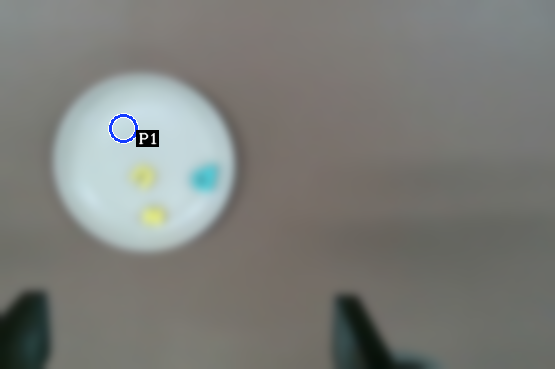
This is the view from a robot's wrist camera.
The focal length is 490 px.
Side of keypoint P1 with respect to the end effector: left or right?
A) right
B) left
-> B) left
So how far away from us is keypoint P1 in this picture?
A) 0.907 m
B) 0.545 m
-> B) 0.545 m
